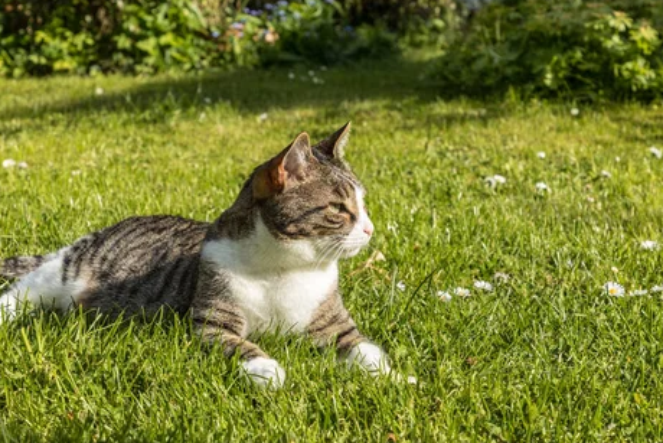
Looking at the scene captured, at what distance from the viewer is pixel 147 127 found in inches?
261

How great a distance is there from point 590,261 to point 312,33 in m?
7.20

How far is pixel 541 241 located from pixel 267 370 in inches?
69.7

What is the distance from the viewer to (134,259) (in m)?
3.19

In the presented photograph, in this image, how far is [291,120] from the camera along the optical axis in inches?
272

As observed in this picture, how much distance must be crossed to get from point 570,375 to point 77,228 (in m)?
2.30

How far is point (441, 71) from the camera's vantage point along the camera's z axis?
26.6ft

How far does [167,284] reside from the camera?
3065 mm

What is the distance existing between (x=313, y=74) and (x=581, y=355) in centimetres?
704

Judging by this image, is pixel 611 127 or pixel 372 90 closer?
pixel 611 127

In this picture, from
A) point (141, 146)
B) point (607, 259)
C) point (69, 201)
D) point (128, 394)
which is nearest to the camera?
point (128, 394)

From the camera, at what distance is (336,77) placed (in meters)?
9.35

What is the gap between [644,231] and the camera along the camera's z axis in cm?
405

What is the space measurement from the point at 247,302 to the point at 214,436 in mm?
630

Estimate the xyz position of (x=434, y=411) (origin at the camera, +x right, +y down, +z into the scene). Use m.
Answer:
(0.27, 0.49, 2.37)

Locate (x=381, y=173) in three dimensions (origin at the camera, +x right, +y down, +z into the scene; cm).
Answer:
(28, -27, 519)

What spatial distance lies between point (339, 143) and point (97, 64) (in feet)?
23.7

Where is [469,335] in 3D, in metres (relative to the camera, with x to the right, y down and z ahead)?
(0.43, 0.36, 2.86)

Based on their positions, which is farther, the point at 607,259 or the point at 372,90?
the point at 372,90

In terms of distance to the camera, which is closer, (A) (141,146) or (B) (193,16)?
(A) (141,146)

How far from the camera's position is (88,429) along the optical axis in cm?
219

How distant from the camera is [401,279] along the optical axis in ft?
11.5

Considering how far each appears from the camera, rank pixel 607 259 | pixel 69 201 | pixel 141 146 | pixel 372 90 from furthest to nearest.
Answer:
pixel 372 90 → pixel 141 146 → pixel 69 201 → pixel 607 259
